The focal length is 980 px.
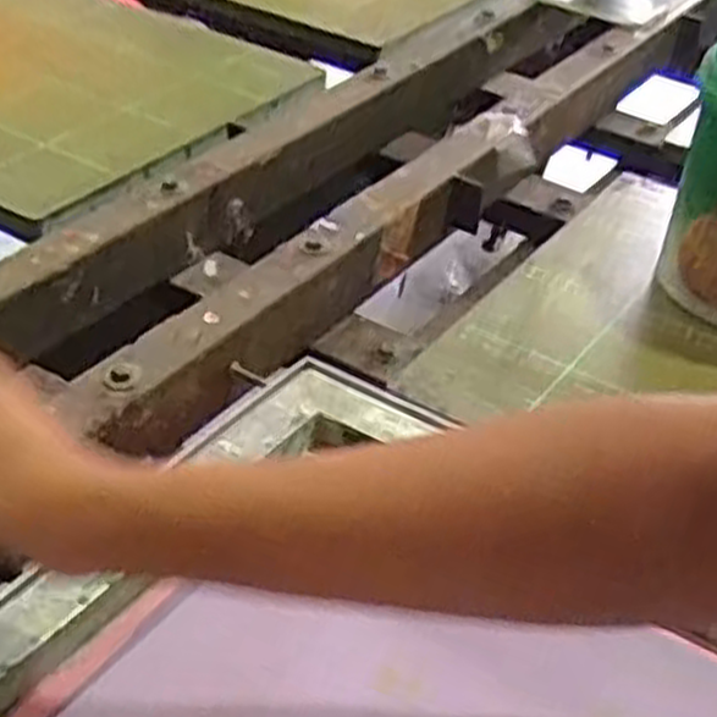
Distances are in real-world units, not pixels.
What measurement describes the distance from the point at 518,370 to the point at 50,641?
355 mm

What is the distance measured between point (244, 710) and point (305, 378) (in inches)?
9.25

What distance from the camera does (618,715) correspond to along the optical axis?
45.8cm

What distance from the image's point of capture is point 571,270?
78.1 centimetres

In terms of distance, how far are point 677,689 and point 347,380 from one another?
274 mm

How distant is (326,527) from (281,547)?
21 mm

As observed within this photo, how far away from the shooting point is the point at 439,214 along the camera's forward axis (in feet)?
2.651

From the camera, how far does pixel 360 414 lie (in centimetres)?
60.0

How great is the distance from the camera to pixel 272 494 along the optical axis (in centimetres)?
36.8

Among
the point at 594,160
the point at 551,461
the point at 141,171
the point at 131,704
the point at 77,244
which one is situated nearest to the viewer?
the point at 551,461

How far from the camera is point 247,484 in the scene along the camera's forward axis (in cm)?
36.9

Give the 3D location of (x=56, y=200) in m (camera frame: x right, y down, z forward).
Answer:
(-0.248, -0.124, 0.856)

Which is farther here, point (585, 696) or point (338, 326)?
point (338, 326)

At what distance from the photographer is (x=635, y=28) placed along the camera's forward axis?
3.741ft

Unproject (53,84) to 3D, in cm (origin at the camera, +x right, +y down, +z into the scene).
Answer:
(-29.3, -25.5, 102.3)

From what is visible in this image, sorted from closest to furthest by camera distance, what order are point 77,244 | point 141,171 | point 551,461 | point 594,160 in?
point 551,461, point 77,244, point 141,171, point 594,160

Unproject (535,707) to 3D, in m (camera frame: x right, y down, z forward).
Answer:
(0.088, 0.172, 0.462)

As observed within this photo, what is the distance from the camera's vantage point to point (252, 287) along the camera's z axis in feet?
2.228

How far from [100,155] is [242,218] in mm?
149

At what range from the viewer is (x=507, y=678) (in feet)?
1.564

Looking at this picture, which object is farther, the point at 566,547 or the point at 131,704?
the point at 131,704

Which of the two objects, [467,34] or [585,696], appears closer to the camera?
[585,696]

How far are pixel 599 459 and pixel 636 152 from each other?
78.0 centimetres
